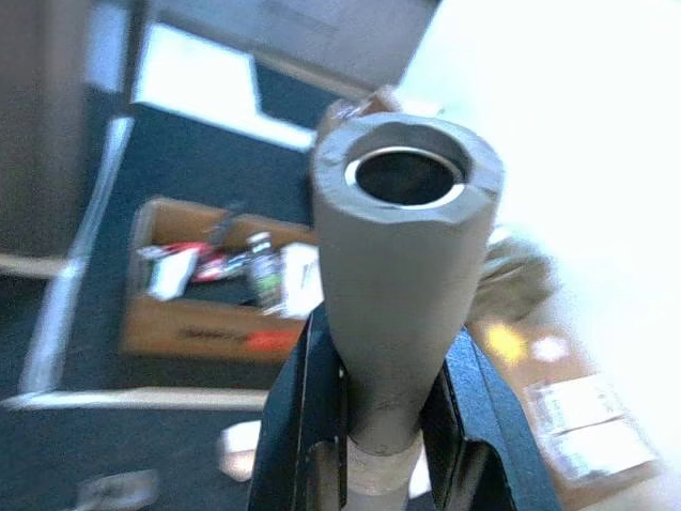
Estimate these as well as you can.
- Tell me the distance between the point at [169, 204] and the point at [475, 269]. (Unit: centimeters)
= 101.5
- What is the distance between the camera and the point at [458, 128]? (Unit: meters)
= 0.069
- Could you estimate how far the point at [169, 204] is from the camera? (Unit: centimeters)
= 98.4
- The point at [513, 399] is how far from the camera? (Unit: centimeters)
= 7.2
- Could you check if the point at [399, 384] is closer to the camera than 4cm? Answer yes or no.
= No.
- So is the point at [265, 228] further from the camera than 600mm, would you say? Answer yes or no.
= Yes.
